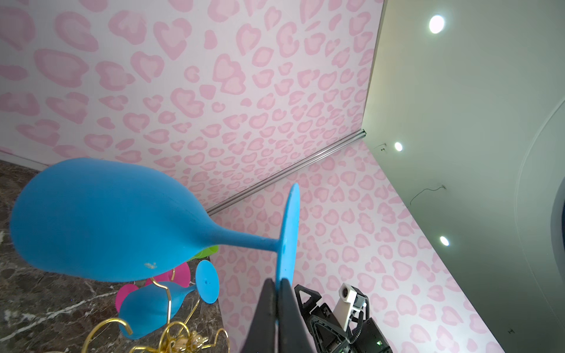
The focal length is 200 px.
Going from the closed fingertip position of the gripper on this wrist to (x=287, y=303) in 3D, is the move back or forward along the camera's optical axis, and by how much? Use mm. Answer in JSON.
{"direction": "back", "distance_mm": 19}

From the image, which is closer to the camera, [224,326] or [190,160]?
[190,160]

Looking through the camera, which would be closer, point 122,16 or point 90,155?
point 122,16

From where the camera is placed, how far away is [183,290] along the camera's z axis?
1.289 feet

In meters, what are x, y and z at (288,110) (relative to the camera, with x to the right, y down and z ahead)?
(0.050, -0.222, 0.710)

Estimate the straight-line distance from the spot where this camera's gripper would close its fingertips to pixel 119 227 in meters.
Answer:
0.094

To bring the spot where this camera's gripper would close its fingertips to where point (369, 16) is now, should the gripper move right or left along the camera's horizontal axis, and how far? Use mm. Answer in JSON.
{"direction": "right", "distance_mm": 257}

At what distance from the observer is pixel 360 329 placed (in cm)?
45.8

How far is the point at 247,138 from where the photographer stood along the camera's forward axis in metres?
0.745

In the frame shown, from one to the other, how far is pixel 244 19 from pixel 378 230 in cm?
88.9

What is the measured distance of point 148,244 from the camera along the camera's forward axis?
0.119 metres

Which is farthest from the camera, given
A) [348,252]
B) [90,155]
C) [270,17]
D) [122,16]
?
[348,252]

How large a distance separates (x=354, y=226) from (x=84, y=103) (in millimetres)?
992

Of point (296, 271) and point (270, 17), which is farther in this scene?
point (296, 271)

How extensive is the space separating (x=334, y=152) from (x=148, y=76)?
0.848m

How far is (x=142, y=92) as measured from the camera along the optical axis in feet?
1.511

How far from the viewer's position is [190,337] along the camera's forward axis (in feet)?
0.913

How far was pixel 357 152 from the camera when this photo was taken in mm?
1009

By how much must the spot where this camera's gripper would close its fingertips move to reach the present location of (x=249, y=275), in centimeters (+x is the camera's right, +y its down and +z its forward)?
(-12.5, 40.4, 87.5)

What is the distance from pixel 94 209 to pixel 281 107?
635 mm

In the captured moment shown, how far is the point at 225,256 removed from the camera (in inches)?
40.41

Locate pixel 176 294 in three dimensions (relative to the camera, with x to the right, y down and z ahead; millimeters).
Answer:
(-191, 214, 382)

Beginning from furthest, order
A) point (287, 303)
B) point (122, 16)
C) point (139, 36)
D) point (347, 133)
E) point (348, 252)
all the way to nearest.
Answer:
1. point (347, 133)
2. point (348, 252)
3. point (139, 36)
4. point (122, 16)
5. point (287, 303)

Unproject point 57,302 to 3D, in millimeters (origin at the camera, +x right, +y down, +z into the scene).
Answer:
(-448, 243, 406)

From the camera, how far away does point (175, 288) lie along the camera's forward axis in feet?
1.278

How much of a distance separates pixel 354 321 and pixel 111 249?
21.41 inches

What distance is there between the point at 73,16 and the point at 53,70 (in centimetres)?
11.1
